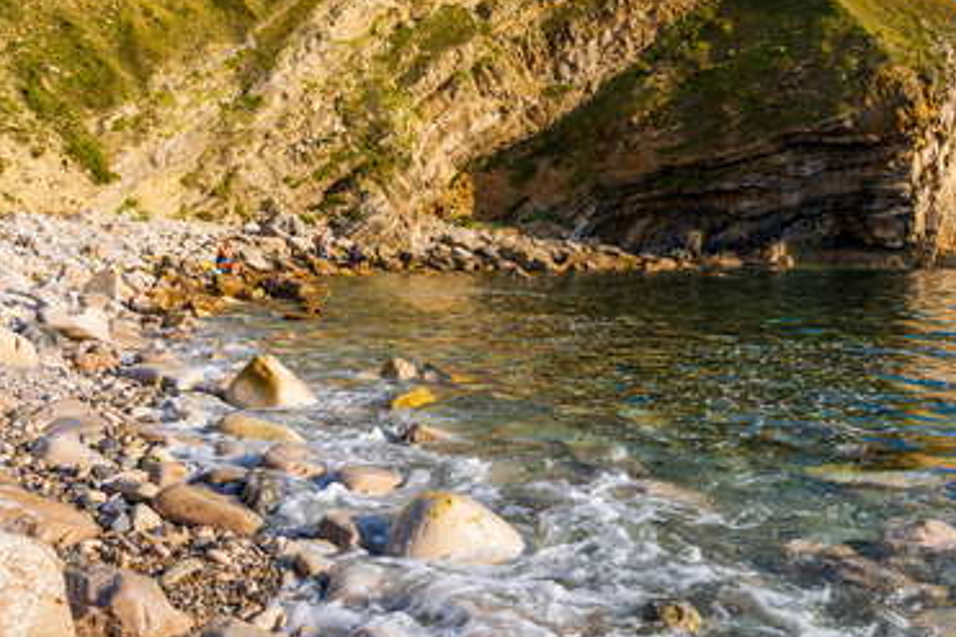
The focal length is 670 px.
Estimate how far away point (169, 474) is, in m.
5.855
